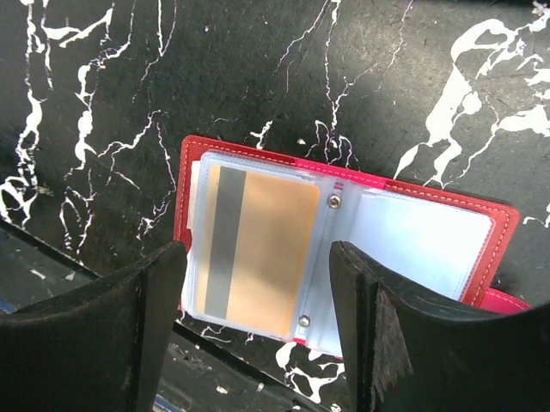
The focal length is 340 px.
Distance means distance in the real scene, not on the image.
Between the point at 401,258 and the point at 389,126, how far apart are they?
6.1 centimetres

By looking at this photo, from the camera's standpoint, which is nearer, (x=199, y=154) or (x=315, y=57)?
(x=315, y=57)

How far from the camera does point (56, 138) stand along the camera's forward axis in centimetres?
19.2

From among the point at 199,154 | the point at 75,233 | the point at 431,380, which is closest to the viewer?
the point at 431,380

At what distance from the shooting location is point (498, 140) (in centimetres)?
14.1

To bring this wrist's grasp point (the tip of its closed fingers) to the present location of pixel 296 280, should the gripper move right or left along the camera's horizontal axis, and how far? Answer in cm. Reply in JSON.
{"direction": "right", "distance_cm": 1.8}

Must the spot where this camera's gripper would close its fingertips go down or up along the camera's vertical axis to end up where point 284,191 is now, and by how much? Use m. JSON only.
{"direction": "up", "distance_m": 0.025}

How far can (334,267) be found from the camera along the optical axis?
13.8 centimetres

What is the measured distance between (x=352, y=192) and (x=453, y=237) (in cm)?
4.8

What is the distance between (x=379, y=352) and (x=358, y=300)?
0.020 metres

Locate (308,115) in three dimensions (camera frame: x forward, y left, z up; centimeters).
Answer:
(15.6, -1.5, 4.3)

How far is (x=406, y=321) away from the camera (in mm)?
71

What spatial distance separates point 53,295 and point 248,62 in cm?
21.1

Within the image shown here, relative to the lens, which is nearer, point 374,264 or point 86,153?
point 374,264

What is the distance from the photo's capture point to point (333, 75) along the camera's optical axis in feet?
0.487

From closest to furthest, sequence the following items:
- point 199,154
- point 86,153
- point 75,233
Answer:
point 199,154 → point 86,153 → point 75,233

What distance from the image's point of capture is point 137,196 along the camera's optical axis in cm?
19.1

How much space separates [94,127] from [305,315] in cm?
15.4

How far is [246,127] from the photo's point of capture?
16.5cm

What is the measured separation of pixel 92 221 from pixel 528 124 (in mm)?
229

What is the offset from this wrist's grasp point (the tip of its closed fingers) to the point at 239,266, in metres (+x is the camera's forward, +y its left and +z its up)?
(0.026, 0.011, -0.013)

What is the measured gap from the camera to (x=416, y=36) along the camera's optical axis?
13.7 cm

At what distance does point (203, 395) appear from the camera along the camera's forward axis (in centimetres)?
23.3

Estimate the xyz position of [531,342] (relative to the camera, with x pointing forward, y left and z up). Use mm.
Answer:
(42, -32, -17)

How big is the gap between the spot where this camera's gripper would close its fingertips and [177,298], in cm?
3.9

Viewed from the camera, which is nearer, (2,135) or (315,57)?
(315,57)

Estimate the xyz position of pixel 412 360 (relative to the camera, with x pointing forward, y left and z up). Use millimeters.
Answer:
(68, -27, -31)
